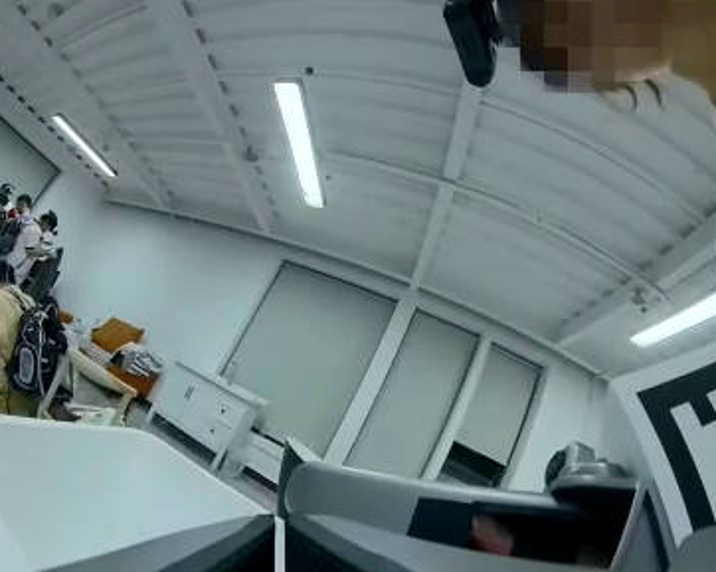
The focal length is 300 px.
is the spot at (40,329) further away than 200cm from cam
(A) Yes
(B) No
(B) No
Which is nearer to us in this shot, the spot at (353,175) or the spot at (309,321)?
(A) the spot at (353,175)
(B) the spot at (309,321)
(A) the spot at (353,175)
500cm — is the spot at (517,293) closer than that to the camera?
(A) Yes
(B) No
(A) Yes
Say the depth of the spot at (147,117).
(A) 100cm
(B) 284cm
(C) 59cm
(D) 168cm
(B) 284cm
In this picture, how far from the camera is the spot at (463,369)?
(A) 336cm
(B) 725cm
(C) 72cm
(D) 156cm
(A) 336cm
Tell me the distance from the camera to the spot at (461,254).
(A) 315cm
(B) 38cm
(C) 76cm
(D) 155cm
(A) 315cm
